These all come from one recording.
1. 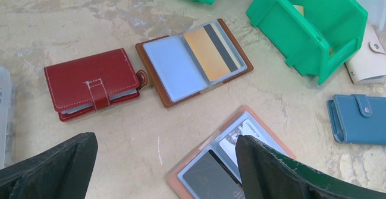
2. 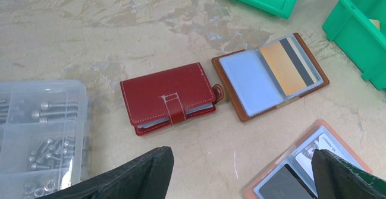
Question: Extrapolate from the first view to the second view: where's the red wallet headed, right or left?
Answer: Right

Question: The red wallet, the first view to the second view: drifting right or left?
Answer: Right

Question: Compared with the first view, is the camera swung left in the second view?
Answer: Yes

